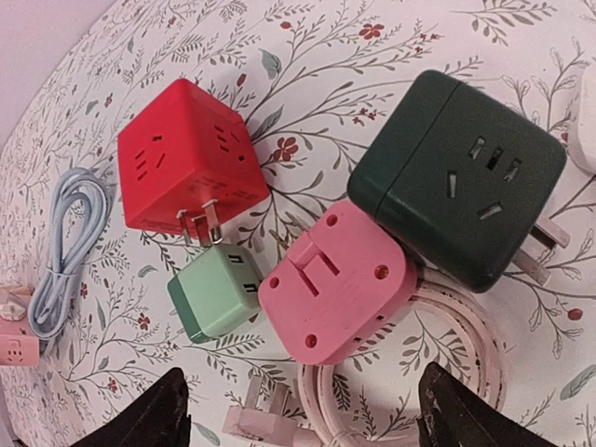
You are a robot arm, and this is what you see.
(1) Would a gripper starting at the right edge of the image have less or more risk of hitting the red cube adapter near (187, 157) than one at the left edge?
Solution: less
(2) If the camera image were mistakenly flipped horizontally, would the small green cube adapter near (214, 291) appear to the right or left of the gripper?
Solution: right
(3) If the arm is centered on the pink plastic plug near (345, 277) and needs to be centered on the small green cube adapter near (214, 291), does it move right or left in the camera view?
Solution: left
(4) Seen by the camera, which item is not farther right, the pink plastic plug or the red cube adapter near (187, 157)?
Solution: the red cube adapter
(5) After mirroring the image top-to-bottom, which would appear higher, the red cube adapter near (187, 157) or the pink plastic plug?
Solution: the pink plastic plug
